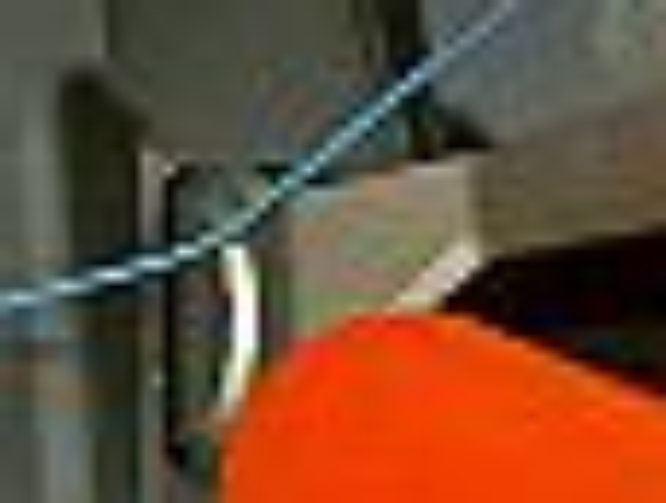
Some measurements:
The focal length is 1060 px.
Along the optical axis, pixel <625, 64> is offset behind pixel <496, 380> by 50.1cm.
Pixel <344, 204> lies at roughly 37.0cm from the camera.
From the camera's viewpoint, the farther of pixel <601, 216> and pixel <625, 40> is pixel <625, 40>.
